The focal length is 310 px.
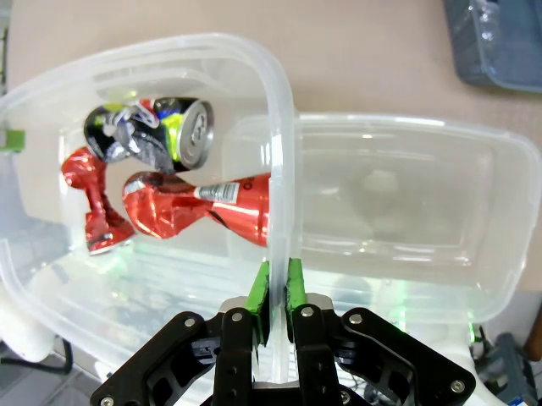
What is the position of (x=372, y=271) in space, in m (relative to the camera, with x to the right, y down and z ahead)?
(0.139, 0.087, 0.404)

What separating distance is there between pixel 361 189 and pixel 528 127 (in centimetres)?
24.4

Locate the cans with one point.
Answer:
[204,207]

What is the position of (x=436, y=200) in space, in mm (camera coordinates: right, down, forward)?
(208, -11, 348)

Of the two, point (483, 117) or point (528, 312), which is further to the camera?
point (528, 312)

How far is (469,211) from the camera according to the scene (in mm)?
338

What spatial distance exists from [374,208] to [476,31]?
246 mm

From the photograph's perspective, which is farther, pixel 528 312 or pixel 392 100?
pixel 528 312

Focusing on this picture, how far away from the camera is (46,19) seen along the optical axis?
1.424ft

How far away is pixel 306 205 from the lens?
0.401 metres

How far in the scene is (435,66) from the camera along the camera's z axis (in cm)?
29.8

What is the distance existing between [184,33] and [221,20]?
61 millimetres

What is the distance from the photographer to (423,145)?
1.092 feet

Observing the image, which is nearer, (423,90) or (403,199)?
(423,90)

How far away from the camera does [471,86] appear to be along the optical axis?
29.1 centimetres

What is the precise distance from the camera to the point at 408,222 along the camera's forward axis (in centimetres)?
36.8

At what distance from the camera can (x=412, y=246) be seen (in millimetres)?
376

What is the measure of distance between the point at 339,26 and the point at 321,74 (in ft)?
0.213

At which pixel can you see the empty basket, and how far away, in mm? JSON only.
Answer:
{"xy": [398, 194], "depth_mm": 361}
